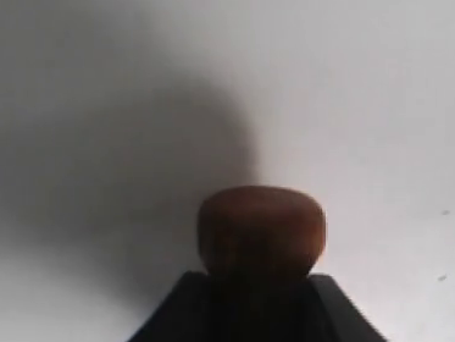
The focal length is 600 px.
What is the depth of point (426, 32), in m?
0.13
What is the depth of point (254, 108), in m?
0.13
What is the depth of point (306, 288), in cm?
11.0
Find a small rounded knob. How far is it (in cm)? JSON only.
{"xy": [261, 226], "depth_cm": 10.6}
